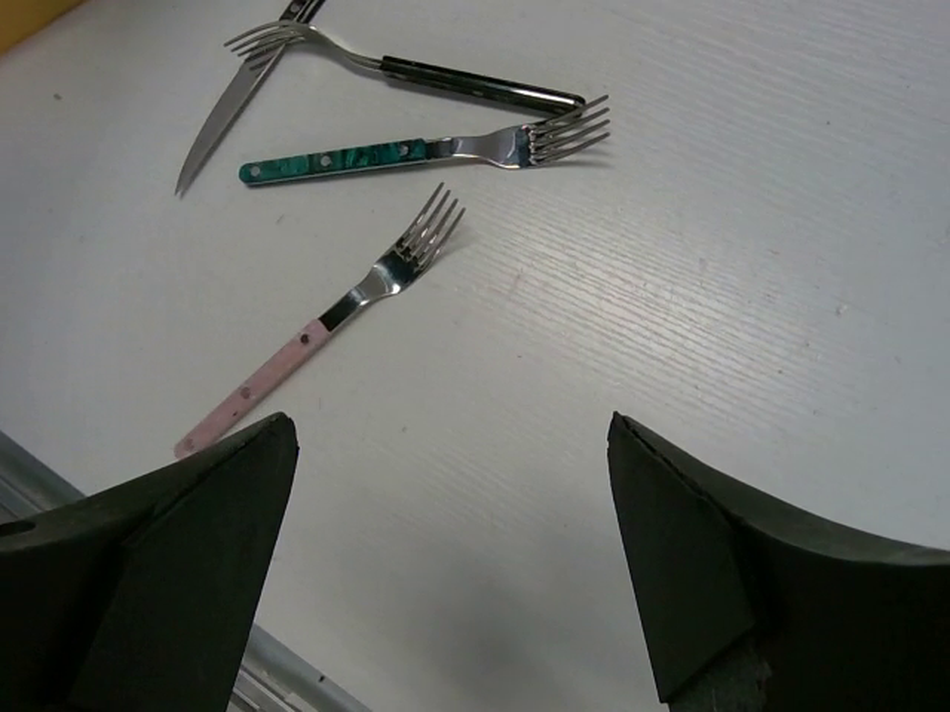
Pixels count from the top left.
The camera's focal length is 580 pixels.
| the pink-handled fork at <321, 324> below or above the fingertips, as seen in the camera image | Above. |
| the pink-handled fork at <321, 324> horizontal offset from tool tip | 7.9 cm left. |
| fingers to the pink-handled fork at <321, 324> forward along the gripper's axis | 13.6 cm. |
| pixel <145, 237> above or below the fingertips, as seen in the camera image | Above. |
